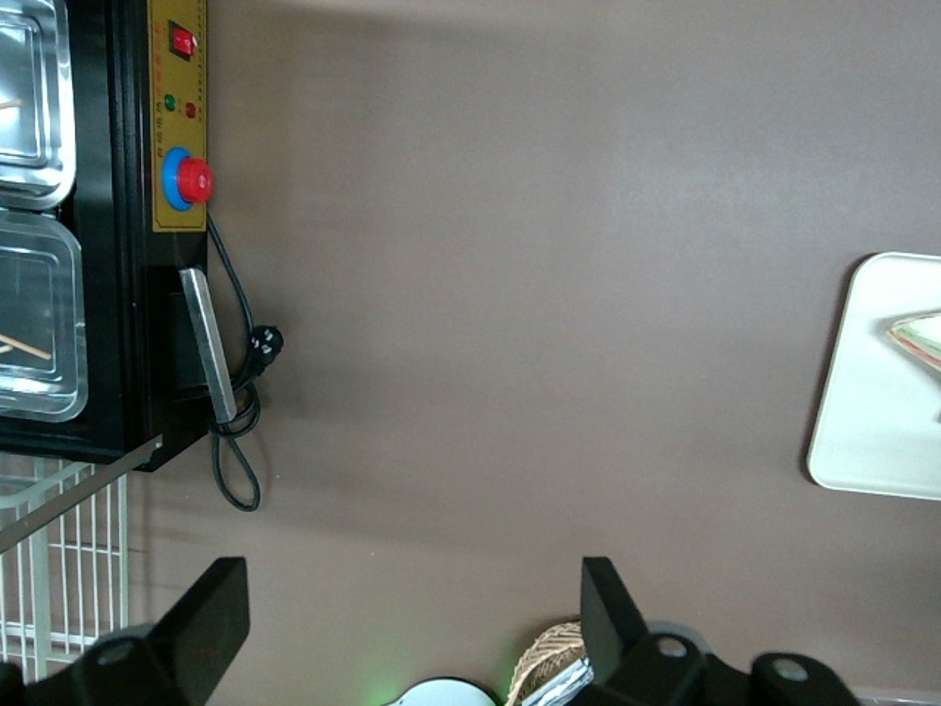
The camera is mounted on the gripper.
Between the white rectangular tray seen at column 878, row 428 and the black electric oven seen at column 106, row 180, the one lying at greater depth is the white rectangular tray.
